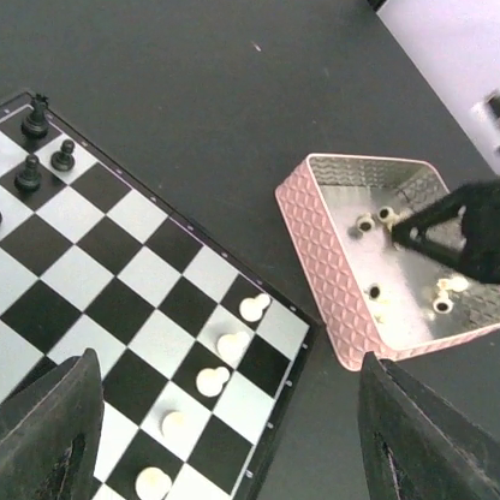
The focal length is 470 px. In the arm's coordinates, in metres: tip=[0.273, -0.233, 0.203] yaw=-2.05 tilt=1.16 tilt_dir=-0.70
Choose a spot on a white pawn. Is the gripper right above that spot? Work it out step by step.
White pawn: pixel (153, 482)
Going straight down, the gripper lands at: (66, 491)
Error right in the picture ≈ 0.041 m
Error up in the picture ≈ 0.006 m
Picture right, in the arm's axes = (cos(yaw), sin(yaw)) = (cos(-2.05), sin(-2.05)) = (-0.461, -0.887)
Picture up, in the arm's axes = (-sin(yaw), cos(yaw)) = (0.887, -0.461)
Move = error right × picture right + error up × picture up = 0.041 × (-0.461, -0.887) + 0.006 × (0.887, -0.461) = (-0.014, -0.039) m
New position = tip + move = (0.273, -0.233) + (-0.014, -0.039) = (0.259, -0.272) m
Length of the move = √((-0.014)² + (-0.039)²) = 0.041 m
Lined up (within 0.02 m)? 0.041 ≥ 0.02, so no
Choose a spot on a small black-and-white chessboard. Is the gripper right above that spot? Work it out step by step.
Small black-and-white chessboard: pixel (89, 265)
Going straight down, the gripper lands at: (66, 491)
Error right in the picture ≈ -0.013 m (as if seen from straight overhead; perspective puts the point's pixel right of the landing spot)
Error up in the picture ≈ 0.122 m
Picture right, in the arm's axes = (cos(yaw), sin(yaw)) = (cos(-2.05), sin(-2.05)) = (-0.461, -0.887)
Picture up, in the arm's axes = (-sin(yaw), cos(yaw)) = (0.887, -0.461)
Move = error right × picture right + error up × picture up = -0.013 × (-0.461, -0.887) + 0.122 × (0.887, -0.461) = (0.114, -0.045) m
New position = tip + move = (0.273, -0.233) + (0.114, -0.045) = (0.387, -0.278) m
Length of the move = √(0.114² + (-0.045)²) = 0.123 m
Lined up (within 0.02 m)? 0.123 ≥ 0.02, so no
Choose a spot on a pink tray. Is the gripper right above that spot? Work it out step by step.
Pink tray: pixel (332, 188)
Going straight down, the gripper lands at: (66, 491)
Error right in the picture ≈ 0.195 m
Error up in the picture ≈ 0.273 m
Picture right, in the arm's axes = (cos(yaw), sin(yaw)) = (cos(-2.05), sin(-2.05)) = (-0.461, -0.887)
Picture up, in the arm's axes = (-sin(yaw), cos(yaw)) = (0.887, -0.461)
Move = error right × picture right + error up × picture up = 0.195 × (-0.461, -0.887) + 0.273 × (0.887, -0.461) = (0.152, -0.299) m
New position = tip + move = (0.273, -0.233) + (0.152, -0.299) = (0.425, -0.532) m
Length of the move = √(0.152² + (-0.299)²) = 0.335 m
Lined up (within 0.02 m)? 0.335 ≥ 0.02, so no
